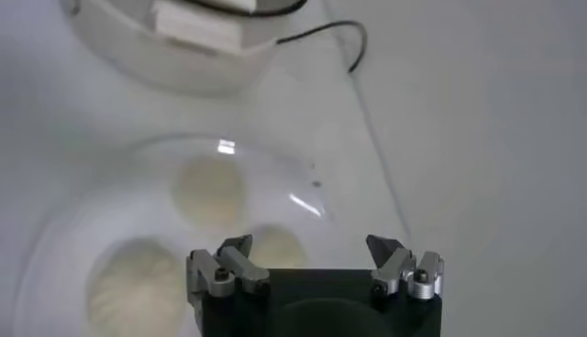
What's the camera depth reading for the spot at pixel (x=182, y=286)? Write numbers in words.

Three hundred five millimetres.

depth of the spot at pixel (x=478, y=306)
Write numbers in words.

Four hundred forty-five millimetres.

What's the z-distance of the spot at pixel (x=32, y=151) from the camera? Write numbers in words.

Two hundred ninety-seven millimetres.

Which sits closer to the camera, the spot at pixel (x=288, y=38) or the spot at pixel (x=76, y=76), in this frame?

The spot at pixel (x=76, y=76).

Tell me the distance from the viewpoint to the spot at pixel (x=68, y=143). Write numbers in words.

Three hundred fourteen millimetres.

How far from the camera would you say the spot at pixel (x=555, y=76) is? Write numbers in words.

Four hundred forty-nine millimetres.

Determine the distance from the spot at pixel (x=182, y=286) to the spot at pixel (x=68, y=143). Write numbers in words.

One hundred ninety-three millimetres.

